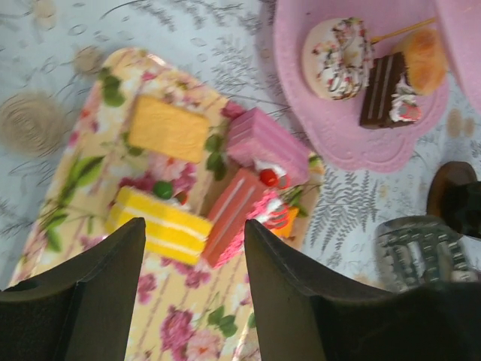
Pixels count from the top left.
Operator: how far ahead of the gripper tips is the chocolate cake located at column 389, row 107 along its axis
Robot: That'd be 17.0 centimeters.
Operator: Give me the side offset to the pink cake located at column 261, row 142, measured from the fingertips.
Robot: Just about 4.5 centimeters to the right.
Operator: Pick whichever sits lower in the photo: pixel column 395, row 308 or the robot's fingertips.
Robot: Pixel column 395, row 308 is lower in the photo.
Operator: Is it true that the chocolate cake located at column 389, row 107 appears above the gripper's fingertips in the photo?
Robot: Yes.
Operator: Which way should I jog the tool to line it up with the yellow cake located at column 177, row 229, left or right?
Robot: The yellow cake located at column 177, row 229? left.
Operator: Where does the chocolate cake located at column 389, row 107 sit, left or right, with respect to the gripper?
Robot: Should be right.
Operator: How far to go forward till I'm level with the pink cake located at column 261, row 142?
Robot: Roughly 8.9 centimeters.
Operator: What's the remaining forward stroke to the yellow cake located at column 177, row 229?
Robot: About 3.3 centimeters along the axis.
